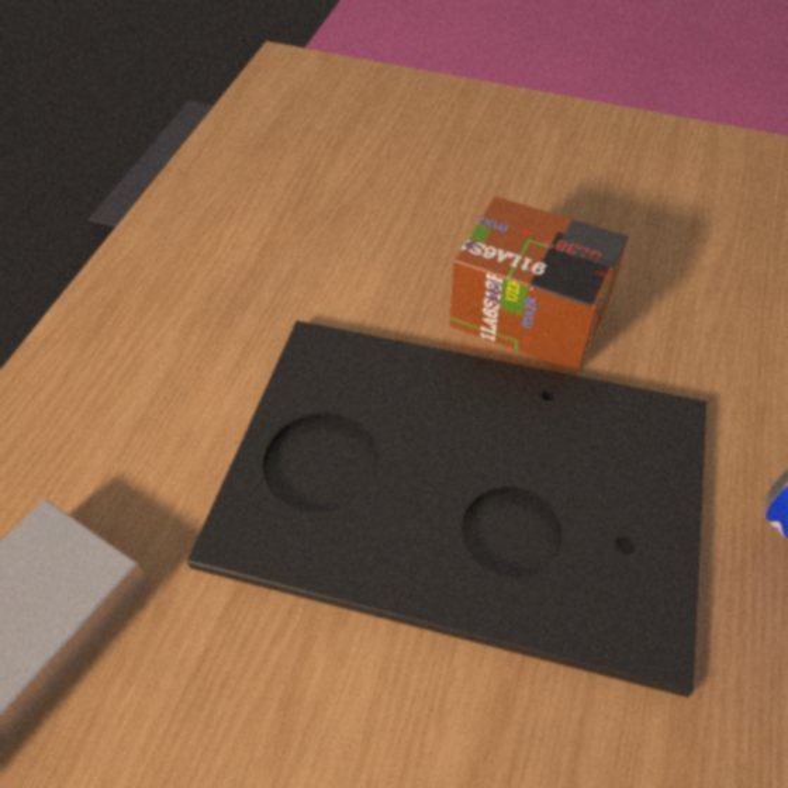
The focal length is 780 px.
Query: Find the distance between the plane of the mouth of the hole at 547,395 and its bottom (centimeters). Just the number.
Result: 0.6
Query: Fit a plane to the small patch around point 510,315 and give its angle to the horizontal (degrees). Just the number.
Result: 90
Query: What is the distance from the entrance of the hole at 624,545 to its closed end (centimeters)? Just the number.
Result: 0.3
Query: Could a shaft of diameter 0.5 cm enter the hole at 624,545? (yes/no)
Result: yes
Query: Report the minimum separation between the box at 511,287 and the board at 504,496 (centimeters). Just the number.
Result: 0.8
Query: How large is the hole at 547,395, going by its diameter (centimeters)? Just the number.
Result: 0.7
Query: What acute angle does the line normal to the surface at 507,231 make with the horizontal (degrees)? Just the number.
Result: 90
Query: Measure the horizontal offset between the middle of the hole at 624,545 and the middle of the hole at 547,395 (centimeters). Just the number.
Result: 8.3
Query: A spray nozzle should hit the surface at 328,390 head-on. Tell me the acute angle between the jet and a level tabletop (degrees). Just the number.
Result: 90
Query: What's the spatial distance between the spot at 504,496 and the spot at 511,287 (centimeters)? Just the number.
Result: 9.9
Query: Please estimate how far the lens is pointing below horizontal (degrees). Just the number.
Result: 54
